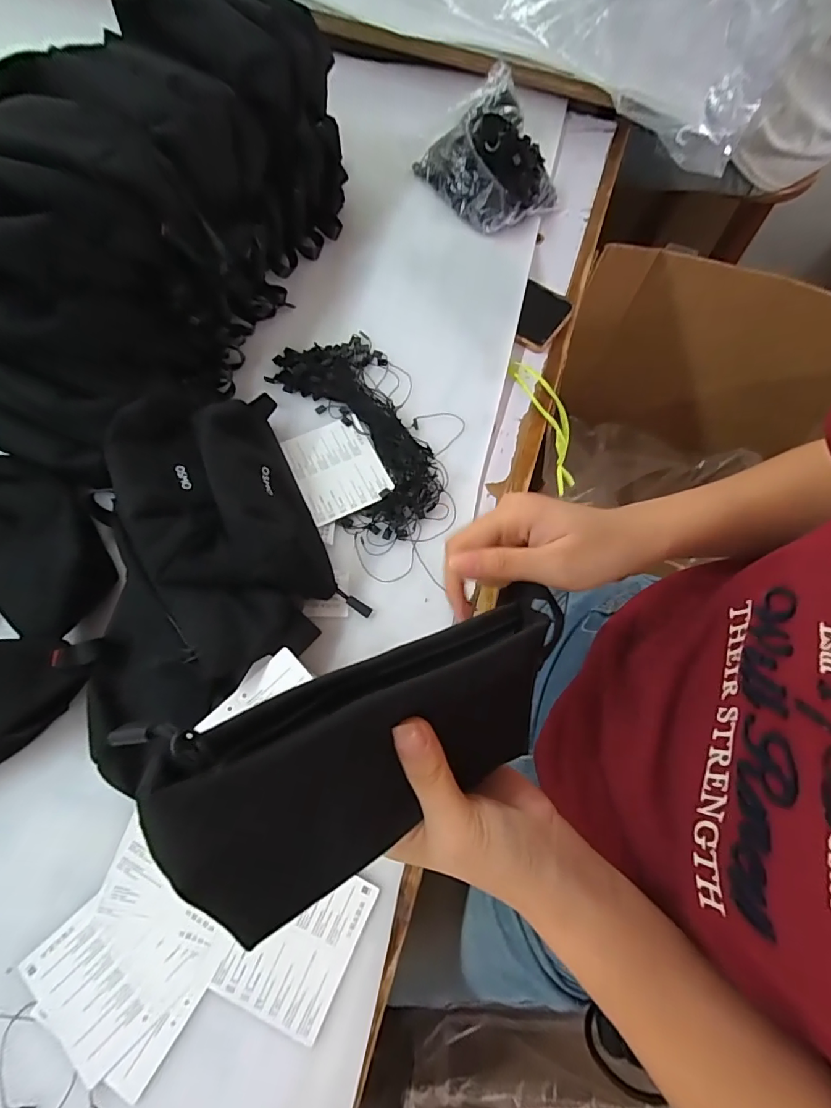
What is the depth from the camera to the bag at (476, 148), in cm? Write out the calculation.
Edges: (511, 74), (414, 174)
Actual span across the view ~ 16.4 cm
Span in pixels = sqrt((511 - 414)**2 + (174 - 74)**2) = 139 px
Focal length ~ 470 px
Depth = focal length * actual span / span in pixels = 470 * 16.4 / 139 = 55.5 cm
